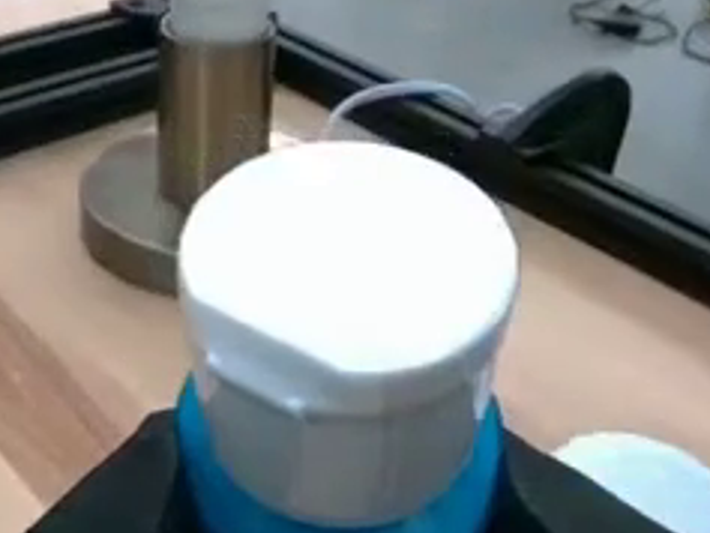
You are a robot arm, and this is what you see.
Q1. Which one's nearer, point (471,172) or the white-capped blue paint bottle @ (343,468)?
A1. the white-capped blue paint bottle @ (343,468)

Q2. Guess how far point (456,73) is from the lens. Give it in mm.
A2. approximately 2673 mm

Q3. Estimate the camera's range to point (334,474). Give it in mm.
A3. approximately 80 mm

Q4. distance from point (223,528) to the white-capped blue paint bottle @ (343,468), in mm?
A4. approximately 16 mm

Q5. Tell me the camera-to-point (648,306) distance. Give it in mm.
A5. approximately 350 mm

